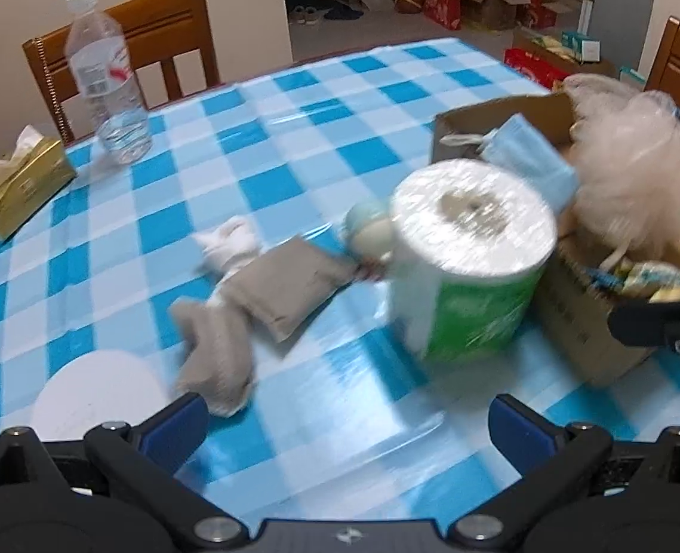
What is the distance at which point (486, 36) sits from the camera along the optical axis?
8.417 ft

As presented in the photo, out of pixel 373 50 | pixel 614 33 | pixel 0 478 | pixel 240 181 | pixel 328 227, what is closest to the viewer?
pixel 0 478

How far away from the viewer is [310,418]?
0.269m

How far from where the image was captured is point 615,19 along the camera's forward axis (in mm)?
1531

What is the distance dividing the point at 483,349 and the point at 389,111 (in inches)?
13.26

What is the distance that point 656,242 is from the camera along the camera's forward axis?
269 mm

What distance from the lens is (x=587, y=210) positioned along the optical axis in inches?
11.03

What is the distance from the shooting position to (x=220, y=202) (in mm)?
413

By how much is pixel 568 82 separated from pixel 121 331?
39.5cm

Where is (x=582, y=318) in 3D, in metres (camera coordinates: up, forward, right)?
(-0.025, 0.247, 0.151)

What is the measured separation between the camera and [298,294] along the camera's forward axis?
12.20 inches

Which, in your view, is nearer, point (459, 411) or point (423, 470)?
point (423, 470)

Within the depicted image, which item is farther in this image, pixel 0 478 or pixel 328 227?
pixel 328 227

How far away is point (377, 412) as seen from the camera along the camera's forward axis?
0.269m

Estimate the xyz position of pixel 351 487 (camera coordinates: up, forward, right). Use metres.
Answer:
(-0.122, 0.238, 0.007)

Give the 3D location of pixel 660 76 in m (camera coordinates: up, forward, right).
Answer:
(0.359, 0.572, 0.558)

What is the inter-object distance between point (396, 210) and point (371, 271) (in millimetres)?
100

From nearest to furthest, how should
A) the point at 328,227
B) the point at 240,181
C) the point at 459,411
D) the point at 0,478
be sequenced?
the point at 0,478
the point at 459,411
the point at 328,227
the point at 240,181

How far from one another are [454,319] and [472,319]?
1.0cm

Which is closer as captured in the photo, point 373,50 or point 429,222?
point 429,222

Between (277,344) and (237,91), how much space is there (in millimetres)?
415

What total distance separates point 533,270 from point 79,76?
18.11 inches

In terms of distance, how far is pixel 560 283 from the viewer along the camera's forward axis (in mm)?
260
